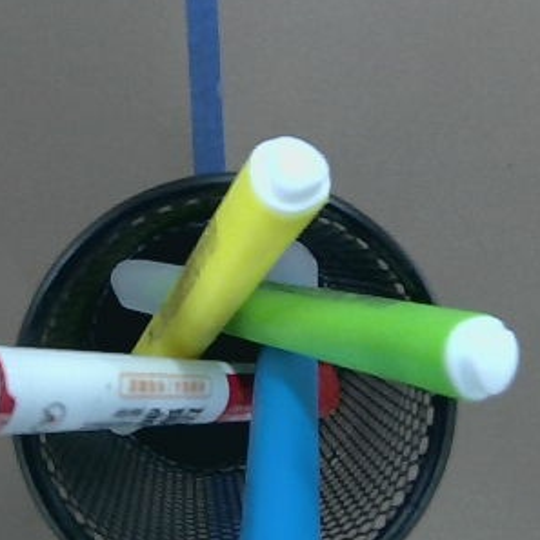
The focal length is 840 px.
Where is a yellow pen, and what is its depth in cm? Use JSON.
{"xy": [279, 188], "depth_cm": 14.6}
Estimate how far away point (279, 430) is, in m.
0.17
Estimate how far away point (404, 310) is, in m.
0.16
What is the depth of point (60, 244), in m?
0.26
